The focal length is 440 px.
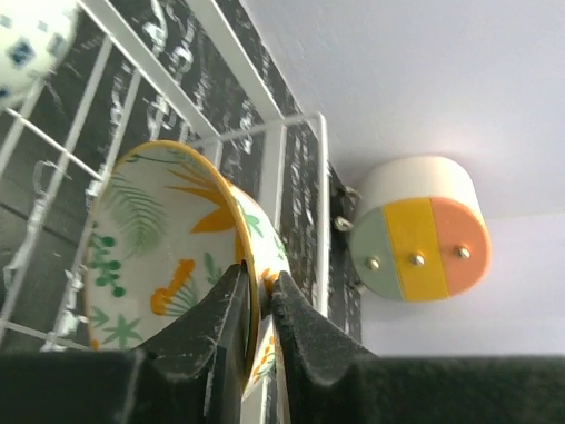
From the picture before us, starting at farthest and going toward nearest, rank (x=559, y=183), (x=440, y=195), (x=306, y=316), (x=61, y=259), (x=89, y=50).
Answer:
(x=559, y=183), (x=440, y=195), (x=89, y=50), (x=61, y=259), (x=306, y=316)

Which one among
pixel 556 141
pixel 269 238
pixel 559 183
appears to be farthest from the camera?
pixel 559 183

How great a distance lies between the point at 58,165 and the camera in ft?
0.834

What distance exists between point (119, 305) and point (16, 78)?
0.107 metres

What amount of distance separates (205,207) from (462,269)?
0.676 m

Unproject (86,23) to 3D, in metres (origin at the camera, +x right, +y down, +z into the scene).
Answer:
(-0.135, -0.129, 0.294)

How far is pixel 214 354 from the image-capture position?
0.256 feet

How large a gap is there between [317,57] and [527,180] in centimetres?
50.8

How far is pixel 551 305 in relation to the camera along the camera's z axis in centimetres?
84.8

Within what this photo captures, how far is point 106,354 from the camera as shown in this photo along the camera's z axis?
0.039m

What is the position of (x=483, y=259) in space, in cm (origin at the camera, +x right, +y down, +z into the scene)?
(34.0, 8.2, 74.8)

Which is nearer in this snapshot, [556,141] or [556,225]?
[556,141]

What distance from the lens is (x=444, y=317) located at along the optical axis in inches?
35.61

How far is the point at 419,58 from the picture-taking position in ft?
2.141

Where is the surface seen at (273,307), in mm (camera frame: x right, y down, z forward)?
(-3, 28, 126)

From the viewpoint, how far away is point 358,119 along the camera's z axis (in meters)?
0.766

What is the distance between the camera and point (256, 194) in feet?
1.680

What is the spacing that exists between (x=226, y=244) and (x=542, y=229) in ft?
3.034

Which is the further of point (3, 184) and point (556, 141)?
point (556, 141)

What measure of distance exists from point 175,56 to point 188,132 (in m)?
0.070

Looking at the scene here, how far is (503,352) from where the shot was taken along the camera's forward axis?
83.6 cm

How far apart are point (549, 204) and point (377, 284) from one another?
0.410m

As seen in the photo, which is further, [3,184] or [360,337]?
[360,337]
